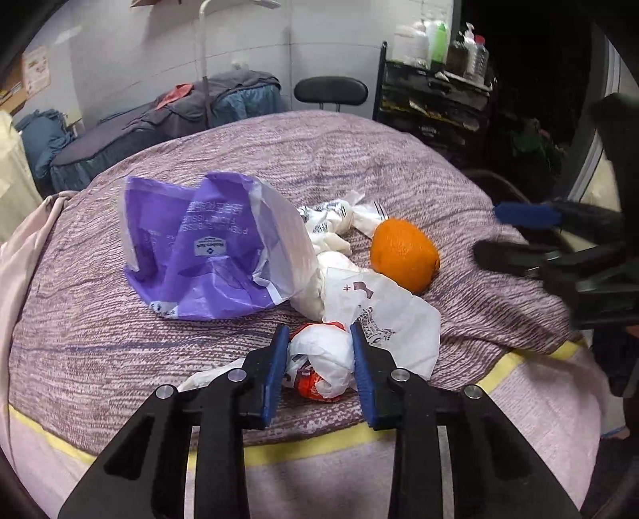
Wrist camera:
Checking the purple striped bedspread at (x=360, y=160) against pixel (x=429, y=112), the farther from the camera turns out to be pixel (x=429, y=112).
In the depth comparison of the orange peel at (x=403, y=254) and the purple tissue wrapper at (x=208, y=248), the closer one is the purple tissue wrapper.
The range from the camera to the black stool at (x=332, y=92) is 81.1 cm.
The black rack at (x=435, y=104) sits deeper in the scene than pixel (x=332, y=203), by 32.5 cm.
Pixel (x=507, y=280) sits 14.5 cm from the camera.
